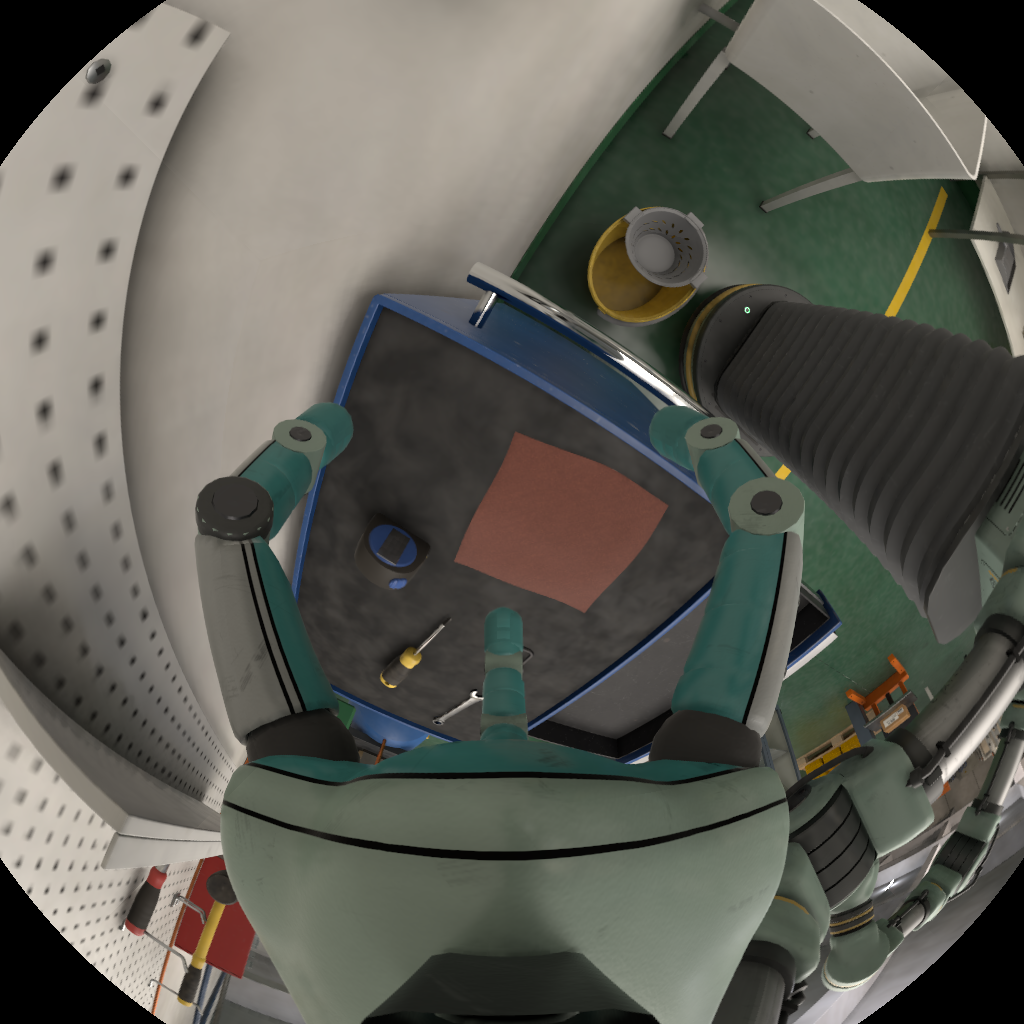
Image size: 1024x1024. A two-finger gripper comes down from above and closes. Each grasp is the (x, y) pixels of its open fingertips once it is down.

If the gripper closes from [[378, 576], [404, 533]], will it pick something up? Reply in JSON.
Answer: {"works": true}

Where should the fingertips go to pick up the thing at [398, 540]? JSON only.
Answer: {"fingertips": [[353, 537], [423, 576]]}

